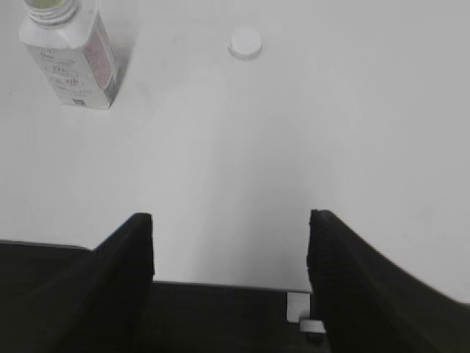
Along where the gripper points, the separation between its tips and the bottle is 215 mm.
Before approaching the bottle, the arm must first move 133 mm left and 48 mm up.
